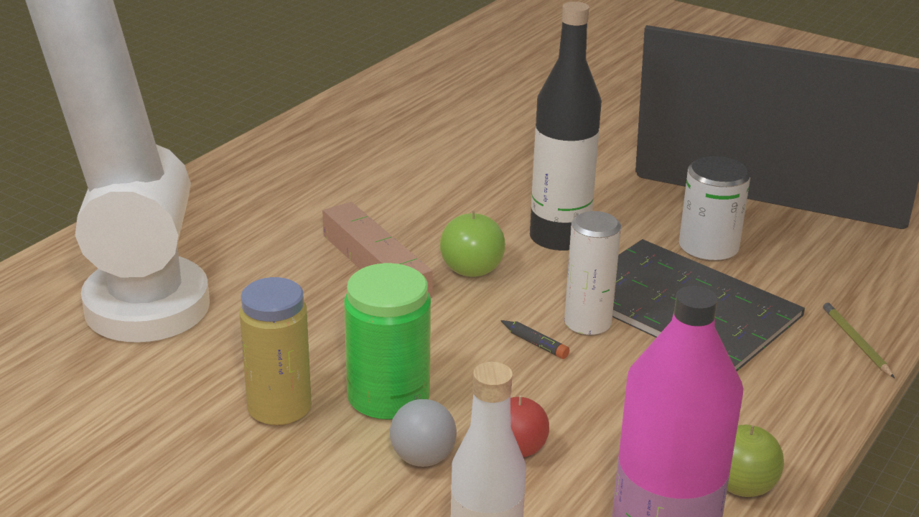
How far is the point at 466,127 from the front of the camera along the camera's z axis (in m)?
1.902

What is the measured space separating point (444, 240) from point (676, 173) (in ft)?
1.277

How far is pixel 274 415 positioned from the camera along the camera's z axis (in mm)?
1300

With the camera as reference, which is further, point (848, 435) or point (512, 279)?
point (512, 279)

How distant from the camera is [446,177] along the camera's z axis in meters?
1.771

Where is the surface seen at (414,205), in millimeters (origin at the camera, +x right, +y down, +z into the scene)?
(-58, -69, 1704)

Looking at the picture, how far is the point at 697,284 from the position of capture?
5.029 ft

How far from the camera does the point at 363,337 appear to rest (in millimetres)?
1273

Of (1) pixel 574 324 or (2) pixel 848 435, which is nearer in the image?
(2) pixel 848 435

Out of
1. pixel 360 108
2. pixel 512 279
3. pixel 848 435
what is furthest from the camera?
pixel 360 108

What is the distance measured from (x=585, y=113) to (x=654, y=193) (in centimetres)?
26.2

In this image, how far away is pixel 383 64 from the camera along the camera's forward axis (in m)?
2.089

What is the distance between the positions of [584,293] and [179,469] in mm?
468

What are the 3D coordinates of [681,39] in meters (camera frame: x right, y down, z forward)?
(0.275, -0.272, 1.627)

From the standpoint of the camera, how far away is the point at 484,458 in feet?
3.373

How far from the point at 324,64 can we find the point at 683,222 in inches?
88.21

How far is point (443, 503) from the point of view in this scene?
1.222 metres

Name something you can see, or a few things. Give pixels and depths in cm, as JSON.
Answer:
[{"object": "bottle", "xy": [565, 137], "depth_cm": 153.3}, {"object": "can", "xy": [714, 208], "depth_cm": 155.7}]
